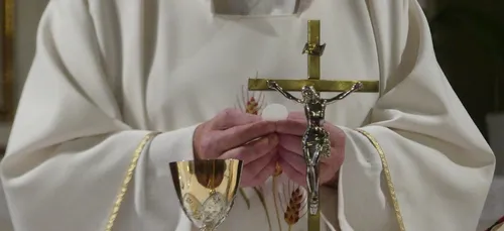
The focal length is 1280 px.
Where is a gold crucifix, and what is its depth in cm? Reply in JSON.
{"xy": [312, 71], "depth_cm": 166.2}
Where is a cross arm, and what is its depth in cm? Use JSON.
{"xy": [313, 83], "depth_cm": 165.3}
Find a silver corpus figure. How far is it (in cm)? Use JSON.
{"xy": [315, 133], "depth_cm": 153.6}
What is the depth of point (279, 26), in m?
1.895
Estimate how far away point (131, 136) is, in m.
1.782
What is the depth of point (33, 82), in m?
1.844
